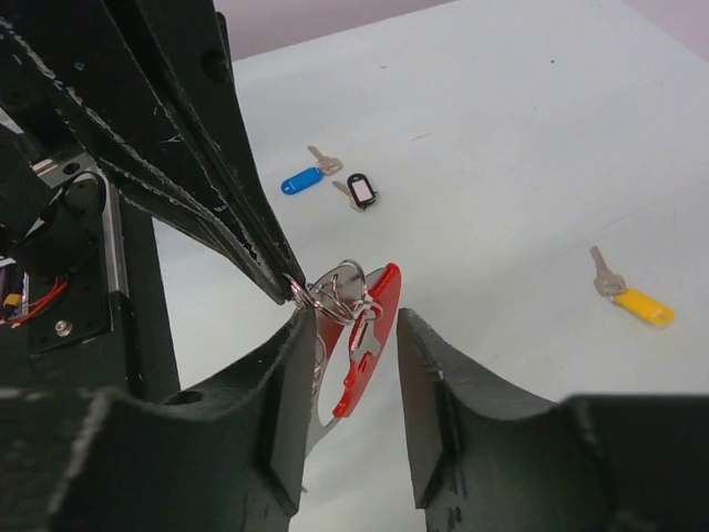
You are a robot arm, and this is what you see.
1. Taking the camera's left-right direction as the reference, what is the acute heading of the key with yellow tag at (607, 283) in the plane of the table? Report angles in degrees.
62°
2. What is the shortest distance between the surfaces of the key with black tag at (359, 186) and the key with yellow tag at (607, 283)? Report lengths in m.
0.211m
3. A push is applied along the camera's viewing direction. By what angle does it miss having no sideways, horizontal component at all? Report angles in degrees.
31°
